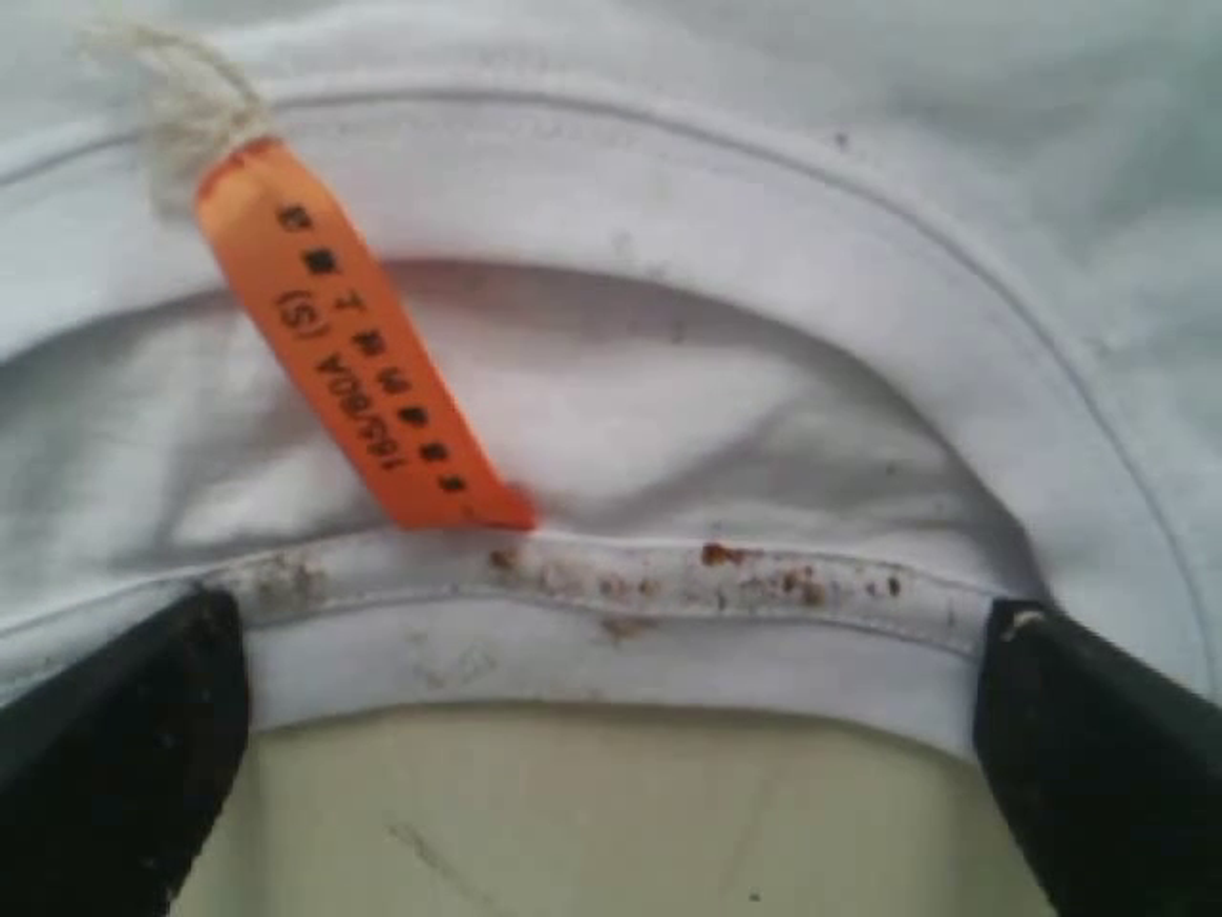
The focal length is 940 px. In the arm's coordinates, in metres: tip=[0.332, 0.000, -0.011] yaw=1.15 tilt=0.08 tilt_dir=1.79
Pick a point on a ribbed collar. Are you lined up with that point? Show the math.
Ribbed collar: pixel (631, 640)
Where the gripper would land: (618, 651)
Offset right in the picture ≈ 0.002 m
Offset up in the picture ≈ 0.002 m
Picture right, in the arm's axes = (cos(yaw), sin(yaw)) = (cos(1.15), sin(1.15)) = (0.408, 0.913)
Picture up, in the arm's axes = (-sin(yaw), cos(yaw)) = (-0.913, 0.408)
Move = offset right × picture right + offset up × picture up = 0.002 × (0.408, 0.913) + 0.002 × (-0.913, 0.408) = (-0.001, 0.003) m
New position = tip + move = (0.332, 0.000) + (-0.001, 0.003) = (0.331, 0.003) m
Distance to move = √((-0.001)² + 0.003²) = 0.003 m
Lined up (within 0.02 m)? 0.003 < 0.02, so yes
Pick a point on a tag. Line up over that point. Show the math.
Tag: pixel (354, 344)
Where the gripper would land: (618, 651)
Offset right in the picture ≈ -0.029 m
Offset up in the picture ≈ 0.044 m
Picture right, in the arm's axes = (cos(yaw), sin(yaw)) = (cos(1.15), sin(1.15)) = (0.408, 0.913)
Picture up, in the arm's axes = (-sin(yaw), cos(yaw)) = (-0.913, 0.408)
Move = offset right × picture right + offset up × picture up = -0.029 × (0.408, 0.913) + 0.044 × (-0.913, 0.408) = (-0.052, -0.009) m
New position = tip + move = (0.332, 0.000) + (-0.052, -0.009) = (0.280, -0.009) m
Distance to move = √((-0.052)² + (-0.009)²) = 0.053 m
Already lined up (within 0.02 m)? 0.053 ≥ 0.02, so no
